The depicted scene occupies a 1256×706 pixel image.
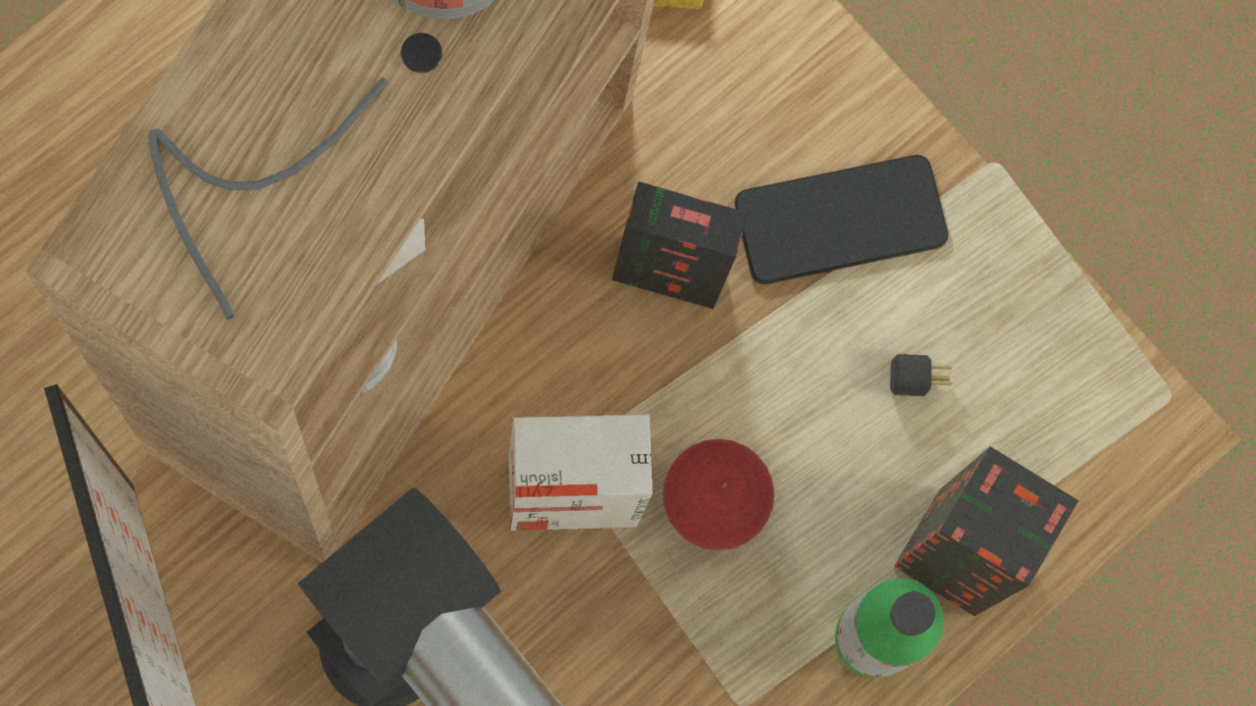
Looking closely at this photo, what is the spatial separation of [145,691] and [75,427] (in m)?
0.169

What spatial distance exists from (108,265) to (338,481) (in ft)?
1.324

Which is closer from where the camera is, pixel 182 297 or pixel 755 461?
pixel 182 297

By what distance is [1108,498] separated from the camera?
204.8 centimetres

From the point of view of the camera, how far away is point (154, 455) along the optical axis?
6.528 feet

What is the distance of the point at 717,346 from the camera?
205.3cm

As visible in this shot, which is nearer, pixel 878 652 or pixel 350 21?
pixel 350 21

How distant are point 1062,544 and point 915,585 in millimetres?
199

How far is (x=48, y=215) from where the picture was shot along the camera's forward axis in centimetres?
204.0

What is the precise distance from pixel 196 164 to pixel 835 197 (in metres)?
0.744

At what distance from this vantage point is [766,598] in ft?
6.604

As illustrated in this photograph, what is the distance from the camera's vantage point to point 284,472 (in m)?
1.591

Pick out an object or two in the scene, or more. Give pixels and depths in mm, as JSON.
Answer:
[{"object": "plug", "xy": [915, 375], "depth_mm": 2028}, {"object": "box", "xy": [678, 245], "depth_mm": 1905}]

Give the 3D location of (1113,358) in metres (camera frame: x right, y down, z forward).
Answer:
(0.382, 0.004, 2.070)

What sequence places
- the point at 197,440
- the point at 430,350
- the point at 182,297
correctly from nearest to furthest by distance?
the point at 182,297
the point at 197,440
the point at 430,350

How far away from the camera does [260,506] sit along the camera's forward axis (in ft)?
6.145

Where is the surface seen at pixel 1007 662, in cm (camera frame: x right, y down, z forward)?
(38.9, 31.8, 269.6)

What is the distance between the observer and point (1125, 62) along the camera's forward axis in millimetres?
2839
